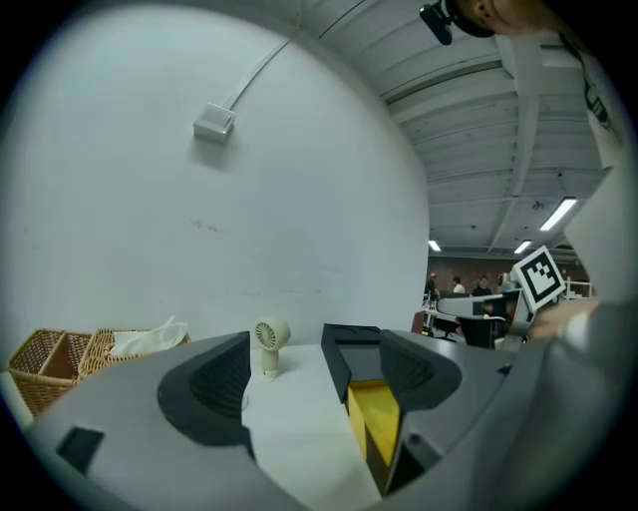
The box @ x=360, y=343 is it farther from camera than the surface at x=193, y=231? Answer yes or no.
Yes
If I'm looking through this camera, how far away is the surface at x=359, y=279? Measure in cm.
67.2 centimeters
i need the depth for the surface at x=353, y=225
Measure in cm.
64.2 centimeters
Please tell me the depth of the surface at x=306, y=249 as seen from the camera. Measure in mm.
491 millimeters
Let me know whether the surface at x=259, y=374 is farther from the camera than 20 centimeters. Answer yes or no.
Yes
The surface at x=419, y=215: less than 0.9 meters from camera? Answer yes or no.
No
